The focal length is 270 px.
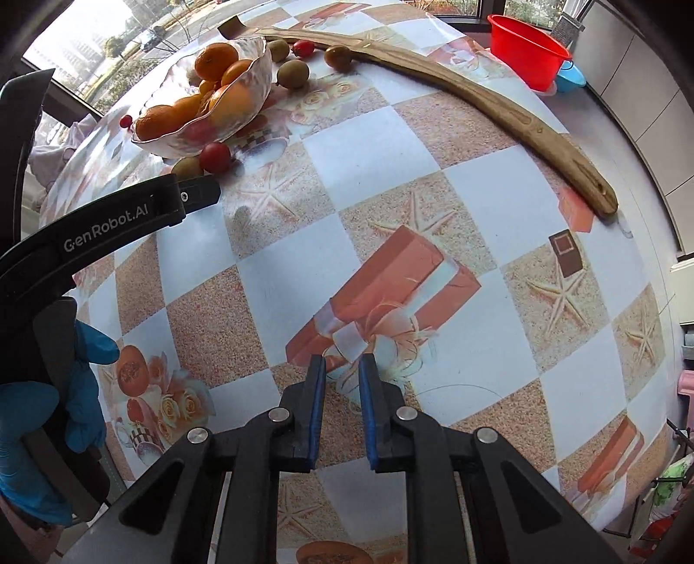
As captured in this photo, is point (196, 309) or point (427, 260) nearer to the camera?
point (427, 260)

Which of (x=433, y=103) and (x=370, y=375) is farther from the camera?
(x=433, y=103)

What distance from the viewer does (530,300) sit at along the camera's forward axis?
0.116m

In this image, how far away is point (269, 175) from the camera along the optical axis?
0.512ft

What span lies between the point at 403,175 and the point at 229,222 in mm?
111

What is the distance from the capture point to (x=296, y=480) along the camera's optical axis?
0.127m

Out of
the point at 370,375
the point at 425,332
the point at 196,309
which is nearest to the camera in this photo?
the point at 370,375

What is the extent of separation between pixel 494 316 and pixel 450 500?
10.0 centimetres

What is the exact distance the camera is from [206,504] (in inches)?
1.81

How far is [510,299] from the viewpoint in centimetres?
11.9

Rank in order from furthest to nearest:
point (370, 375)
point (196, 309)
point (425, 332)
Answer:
point (196, 309)
point (425, 332)
point (370, 375)

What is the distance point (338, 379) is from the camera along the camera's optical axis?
13.1 centimetres

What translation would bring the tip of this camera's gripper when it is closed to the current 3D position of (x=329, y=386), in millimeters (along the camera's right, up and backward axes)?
(-6, -10, -2)

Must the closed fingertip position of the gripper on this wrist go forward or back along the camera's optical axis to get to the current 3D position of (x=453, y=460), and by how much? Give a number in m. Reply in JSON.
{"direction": "back", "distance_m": 0.067}

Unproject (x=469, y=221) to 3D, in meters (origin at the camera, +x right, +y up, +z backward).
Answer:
(0.069, 0.040, -0.128)

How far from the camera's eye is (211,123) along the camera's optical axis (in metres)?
0.132

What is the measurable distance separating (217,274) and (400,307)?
0.361ft

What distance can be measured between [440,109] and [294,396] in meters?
0.190

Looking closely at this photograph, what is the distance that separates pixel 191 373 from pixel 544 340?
211 mm

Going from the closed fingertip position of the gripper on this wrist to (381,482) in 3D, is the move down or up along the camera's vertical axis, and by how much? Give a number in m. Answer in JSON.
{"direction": "down", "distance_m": 0.065}

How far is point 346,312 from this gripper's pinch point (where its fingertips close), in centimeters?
2.9

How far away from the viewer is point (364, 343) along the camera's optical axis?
130 millimetres

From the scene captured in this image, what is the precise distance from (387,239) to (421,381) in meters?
0.074

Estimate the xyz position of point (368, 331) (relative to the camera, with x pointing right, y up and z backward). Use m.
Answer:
(0.014, -0.017, -0.131)

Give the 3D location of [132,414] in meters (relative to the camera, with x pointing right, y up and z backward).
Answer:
(-0.174, -0.099, -0.156)

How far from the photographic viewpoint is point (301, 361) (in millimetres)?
135
